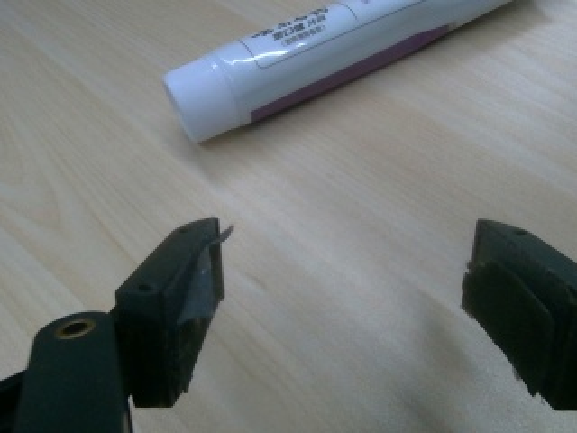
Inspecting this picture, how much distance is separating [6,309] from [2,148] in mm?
73

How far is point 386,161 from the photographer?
0.150m

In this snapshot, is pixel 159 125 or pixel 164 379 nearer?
pixel 164 379

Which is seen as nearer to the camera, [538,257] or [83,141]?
[538,257]

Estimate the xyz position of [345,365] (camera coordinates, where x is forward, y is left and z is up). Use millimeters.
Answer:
(116, -17, -45)

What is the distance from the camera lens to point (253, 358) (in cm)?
12.0

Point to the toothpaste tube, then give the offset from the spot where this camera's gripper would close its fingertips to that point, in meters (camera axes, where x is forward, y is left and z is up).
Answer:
(289, 55), offset (0.032, 0.014, 0.066)

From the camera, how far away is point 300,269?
0.434ft

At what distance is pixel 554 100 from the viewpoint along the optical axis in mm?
159

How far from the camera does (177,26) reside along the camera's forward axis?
201mm

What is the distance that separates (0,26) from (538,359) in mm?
272

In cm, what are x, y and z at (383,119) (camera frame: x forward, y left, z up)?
(16.0, -3.9, 4.0)

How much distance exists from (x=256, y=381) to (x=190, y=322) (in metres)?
0.051

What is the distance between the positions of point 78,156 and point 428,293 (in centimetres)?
14.5

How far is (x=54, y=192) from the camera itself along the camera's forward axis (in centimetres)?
15.6

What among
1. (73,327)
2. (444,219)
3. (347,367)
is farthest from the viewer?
(444,219)

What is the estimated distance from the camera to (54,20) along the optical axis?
210mm

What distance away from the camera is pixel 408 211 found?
5.48 inches
